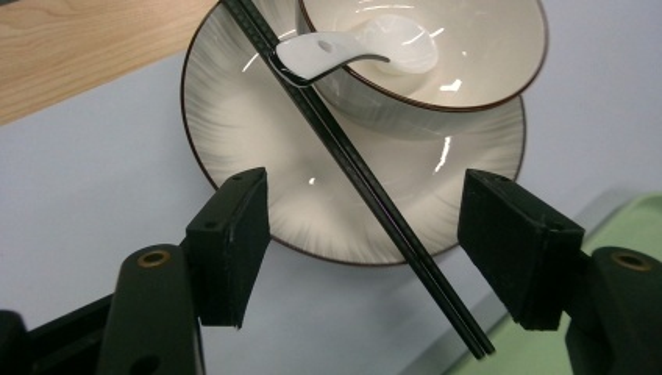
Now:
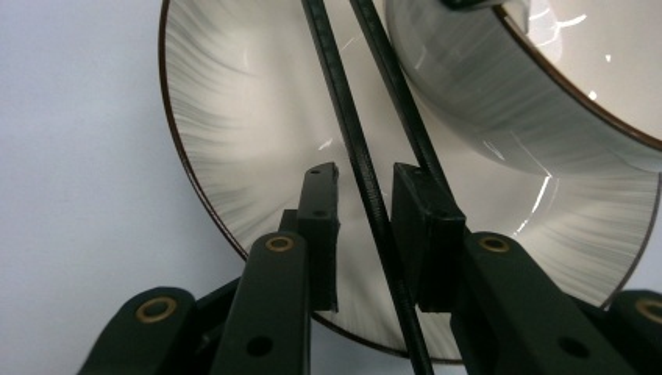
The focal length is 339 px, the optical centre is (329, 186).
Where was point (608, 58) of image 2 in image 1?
[464, 54]
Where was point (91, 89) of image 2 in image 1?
[145, 161]
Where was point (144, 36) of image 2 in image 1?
[168, 120]
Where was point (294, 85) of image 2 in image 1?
[268, 125]
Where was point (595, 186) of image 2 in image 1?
[488, 138]
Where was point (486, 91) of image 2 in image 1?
[361, 103]
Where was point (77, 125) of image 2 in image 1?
[142, 184]
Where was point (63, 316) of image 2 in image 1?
hidden
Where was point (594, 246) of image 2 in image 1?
hidden
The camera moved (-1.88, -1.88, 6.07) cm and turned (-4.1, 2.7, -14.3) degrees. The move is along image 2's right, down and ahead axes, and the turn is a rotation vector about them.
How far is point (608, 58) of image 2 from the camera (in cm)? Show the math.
Same point in image 1: (464, 54)
Lens distortion: small
Corrected for the turn = (464, 54) rotated by (4.1, -2.7, 14.3) degrees = (481, 65)
Disparity in x = 481 - 608 = -127 px
Pixels from centre = 481 - 329 = 152 px
Depth = (focal length * move right - pixels from centre * move ahead) / disparity = (339 * (-1.88) - 152 * 6.07) / (-127) = (-637.32 - 922.64) / (-127) = -1559.96 / (-127) = 12.3 cm
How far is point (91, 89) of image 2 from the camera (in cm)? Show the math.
Same point in image 1: (145, 161)
Lens distortion: small
Corrected for the turn = (145, 161) rotated by (4.1, -2.7, 14.3) degrees = (137, 87)
Disparity in x = 137 - 91 = 46 px
Pixels from centre = 137 - 329 = -192 px
Depth = (focal length * move right - pixels from centre * move ahead) / disparity = (339 * (-1.88) - (-192) * 6.07) / 46 = (-637.32 - (-1165.44)) / 46 = 528.12 / 46 = 11.5 cm
